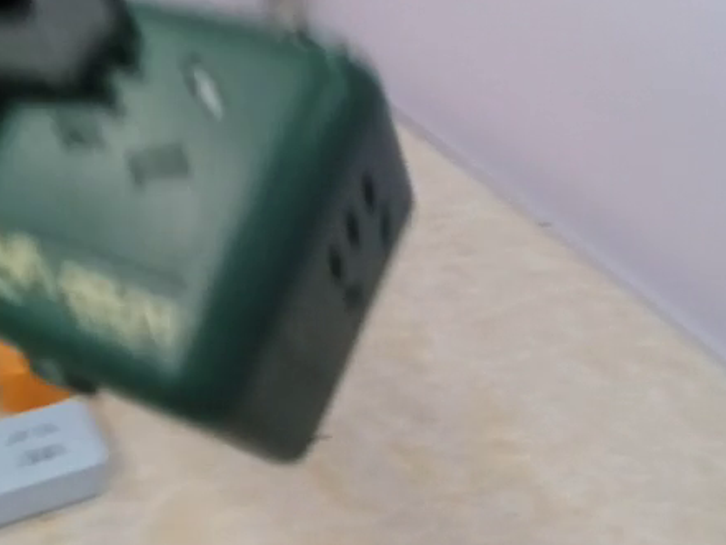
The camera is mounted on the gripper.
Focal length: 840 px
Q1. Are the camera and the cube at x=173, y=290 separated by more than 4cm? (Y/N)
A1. Y

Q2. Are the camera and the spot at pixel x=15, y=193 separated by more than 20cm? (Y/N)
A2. N

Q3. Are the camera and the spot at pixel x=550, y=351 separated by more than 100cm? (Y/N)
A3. N

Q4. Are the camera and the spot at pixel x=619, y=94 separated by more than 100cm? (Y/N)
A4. N

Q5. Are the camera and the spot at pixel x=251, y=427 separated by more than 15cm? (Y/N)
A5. N

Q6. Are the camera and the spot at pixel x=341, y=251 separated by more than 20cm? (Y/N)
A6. N

